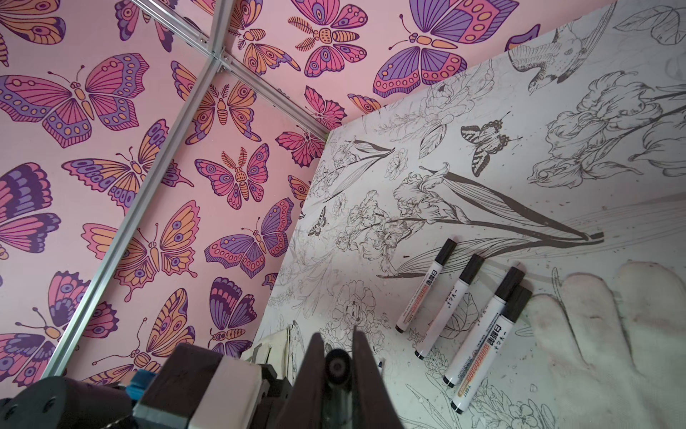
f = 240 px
[request] Please determine how far apart point (406, 112) and point (265, 131) are. Use inches. Round it. Tell me briefly.
[reply] ~18 in
[request] What's the depth of point (363, 86) in this frame, in inches? Round it. Tell me briefly.
[reply] It's about 23 in away.
[request] Depth to point (324, 254), please. Use inches. Round it. Tell me briefly.
[reply] Approximately 22 in.
[request] depth of point (559, 307)
Use inches. Round it. Tell me briefly.
[reply] 9 in.
[request] What distance separates point (324, 254) from point (363, 86), in inches? Round it. Tell me briefly.
[reply] roughly 15 in
[request] Please tell me the depth of point (230, 136) as seen from the camera. Use inches. Round it. Tell me briefly.
[reply] The camera is 28 in from point (230, 136).
[request] Quick check: how far is point (230, 136) from point (559, 307), in inches? Round it. Tell me briefly.
[reply] Estimated: 30 in.
[request] How far does point (317, 260) lie from the point of view of this shot, in inches? Round it. Tell me briefly.
[reply] Point (317, 260) sits about 23 in away.
